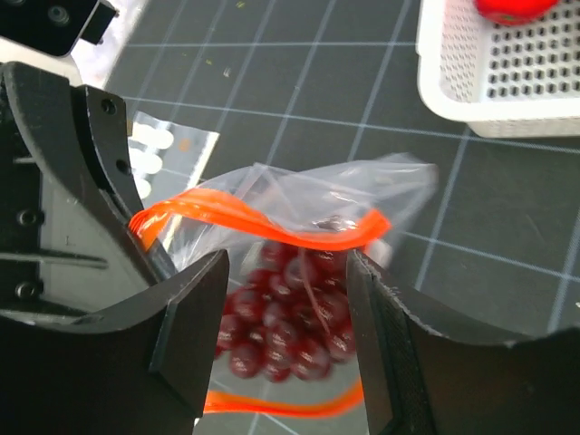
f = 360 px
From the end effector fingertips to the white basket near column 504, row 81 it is 32.5 cm.
